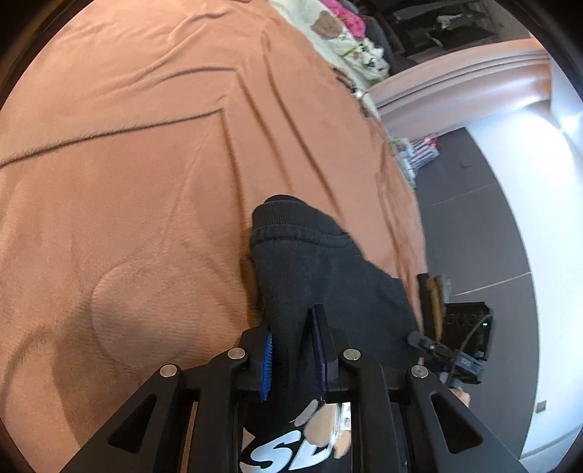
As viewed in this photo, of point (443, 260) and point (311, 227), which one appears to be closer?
point (311, 227)

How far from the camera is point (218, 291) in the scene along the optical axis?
119 millimetres

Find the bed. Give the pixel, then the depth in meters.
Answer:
(128,164), 0.093 meters

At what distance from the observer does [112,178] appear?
3.33 inches

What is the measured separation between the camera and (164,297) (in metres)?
0.095

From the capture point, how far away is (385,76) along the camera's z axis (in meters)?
1.102

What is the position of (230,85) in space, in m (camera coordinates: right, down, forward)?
(-0.064, -0.173, 0.179)

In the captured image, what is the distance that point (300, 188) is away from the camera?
0.692 feet

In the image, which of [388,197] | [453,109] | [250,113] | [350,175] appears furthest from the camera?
[453,109]

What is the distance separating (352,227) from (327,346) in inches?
8.66

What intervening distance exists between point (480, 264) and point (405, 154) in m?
0.893

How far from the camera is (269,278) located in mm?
119

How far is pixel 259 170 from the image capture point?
0.174 m

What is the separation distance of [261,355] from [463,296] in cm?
154.9

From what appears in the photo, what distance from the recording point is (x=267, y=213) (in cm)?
13.8

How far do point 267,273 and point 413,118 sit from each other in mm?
1702

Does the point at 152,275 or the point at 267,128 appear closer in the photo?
the point at 152,275

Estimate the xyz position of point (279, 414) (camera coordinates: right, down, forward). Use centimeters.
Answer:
(-0.6, 8.5, 9.4)

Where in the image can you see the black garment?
(328, 277)
